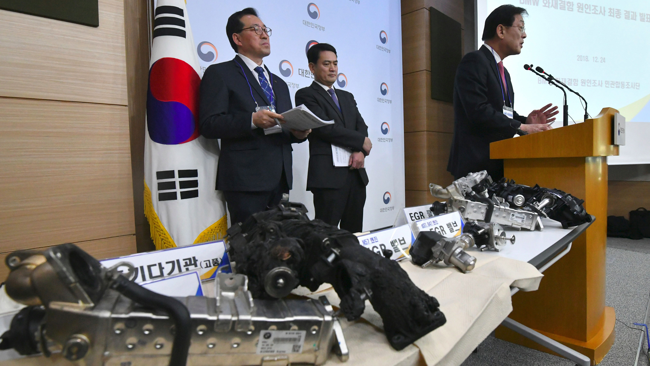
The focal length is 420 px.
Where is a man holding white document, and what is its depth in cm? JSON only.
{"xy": [247, 121], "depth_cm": 190.7}
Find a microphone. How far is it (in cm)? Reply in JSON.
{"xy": [552, 83], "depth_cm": 230.1}
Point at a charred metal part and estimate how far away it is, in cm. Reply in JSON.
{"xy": [333, 268], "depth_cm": 88.3}
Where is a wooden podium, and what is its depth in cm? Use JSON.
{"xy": [585, 258], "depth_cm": 175.6}
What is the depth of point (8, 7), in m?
1.66
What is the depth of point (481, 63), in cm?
259.3
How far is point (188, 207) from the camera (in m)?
2.02
